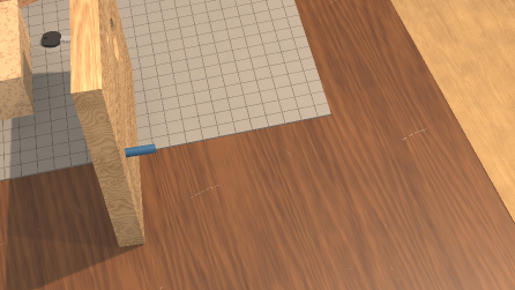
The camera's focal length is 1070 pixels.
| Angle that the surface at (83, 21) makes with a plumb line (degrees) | 90 |
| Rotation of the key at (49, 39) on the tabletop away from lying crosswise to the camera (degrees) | 5 |
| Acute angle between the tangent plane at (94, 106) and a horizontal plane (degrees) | 90 |
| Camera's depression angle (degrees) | 50 |
